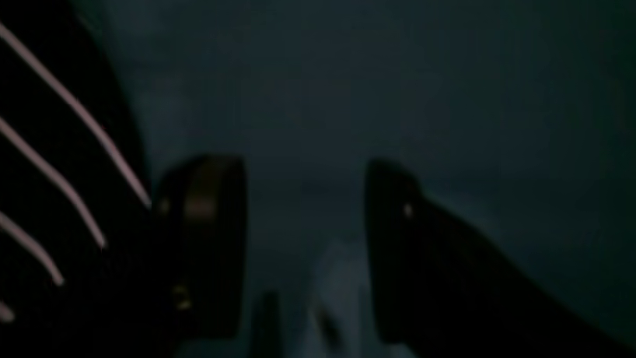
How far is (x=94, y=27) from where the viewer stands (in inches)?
7.24

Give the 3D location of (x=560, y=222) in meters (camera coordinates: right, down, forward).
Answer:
(0.091, 0.017, 0.162)

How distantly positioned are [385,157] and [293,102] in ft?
0.14

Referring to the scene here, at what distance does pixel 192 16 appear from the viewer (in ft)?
0.60

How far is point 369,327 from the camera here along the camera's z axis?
165 millimetres

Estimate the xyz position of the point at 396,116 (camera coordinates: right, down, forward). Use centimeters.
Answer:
(3.1, -2.4, 17.2)

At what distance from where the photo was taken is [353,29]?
17.6 cm

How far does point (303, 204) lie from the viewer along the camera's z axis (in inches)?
6.79

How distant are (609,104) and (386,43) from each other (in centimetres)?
8.6

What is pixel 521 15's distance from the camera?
170mm

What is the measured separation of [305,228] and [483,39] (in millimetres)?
100

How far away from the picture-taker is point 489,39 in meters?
0.17

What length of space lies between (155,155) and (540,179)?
15.3cm

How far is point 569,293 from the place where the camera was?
15.9 centimetres

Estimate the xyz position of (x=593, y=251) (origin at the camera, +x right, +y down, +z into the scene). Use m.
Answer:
(0.102, 0.027, 0.160)

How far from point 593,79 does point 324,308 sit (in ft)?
0.44

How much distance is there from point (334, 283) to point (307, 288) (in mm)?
11

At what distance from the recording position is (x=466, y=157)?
0.550ft
